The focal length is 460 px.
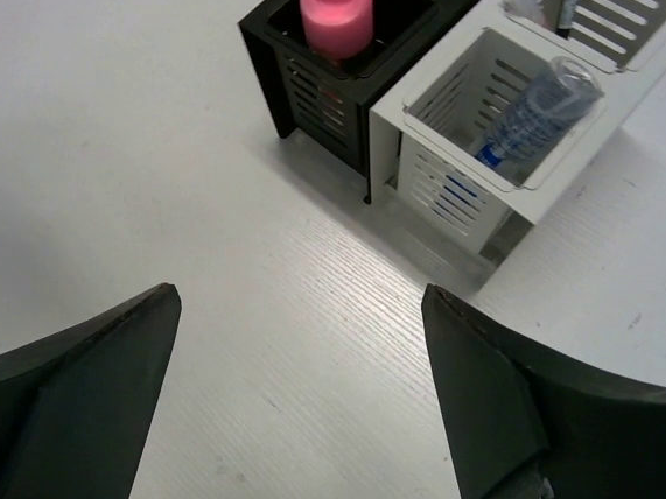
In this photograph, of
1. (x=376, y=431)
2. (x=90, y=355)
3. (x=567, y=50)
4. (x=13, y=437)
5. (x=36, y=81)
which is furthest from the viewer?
(x=36, y=81)

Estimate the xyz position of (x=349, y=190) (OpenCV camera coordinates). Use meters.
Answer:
(0.013, -0.049, 0.381)

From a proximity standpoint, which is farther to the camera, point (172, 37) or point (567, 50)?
point (172, 37)

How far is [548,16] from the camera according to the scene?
1.010 feet

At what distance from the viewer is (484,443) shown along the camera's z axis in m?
0.10

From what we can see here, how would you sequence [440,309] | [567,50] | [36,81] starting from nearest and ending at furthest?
[440,309] < [567,50] < [36,81]

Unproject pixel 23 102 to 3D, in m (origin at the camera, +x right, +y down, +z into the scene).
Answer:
(-0.316, -0.151, 0.452)

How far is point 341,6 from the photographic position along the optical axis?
25.7cm

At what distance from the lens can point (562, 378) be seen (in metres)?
0.08

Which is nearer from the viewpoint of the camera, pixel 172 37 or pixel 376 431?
pixel 376 431

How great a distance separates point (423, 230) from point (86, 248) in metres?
0.29

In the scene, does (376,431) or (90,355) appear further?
(376,431)

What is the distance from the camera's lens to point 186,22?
466 millimetres

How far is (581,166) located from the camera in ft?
0.76

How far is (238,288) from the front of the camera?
1.186ft

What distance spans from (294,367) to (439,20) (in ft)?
0.82

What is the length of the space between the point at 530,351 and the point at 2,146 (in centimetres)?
51.4

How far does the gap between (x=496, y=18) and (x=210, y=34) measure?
30.3 cm

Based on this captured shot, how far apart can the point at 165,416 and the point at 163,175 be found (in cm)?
20.5

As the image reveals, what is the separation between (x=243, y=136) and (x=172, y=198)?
3.31 inches

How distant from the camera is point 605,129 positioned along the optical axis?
0.24 meters

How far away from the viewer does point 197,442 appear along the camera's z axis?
1.065ft

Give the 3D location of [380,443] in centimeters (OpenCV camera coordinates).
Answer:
(3.3, 13.3, 31.3)
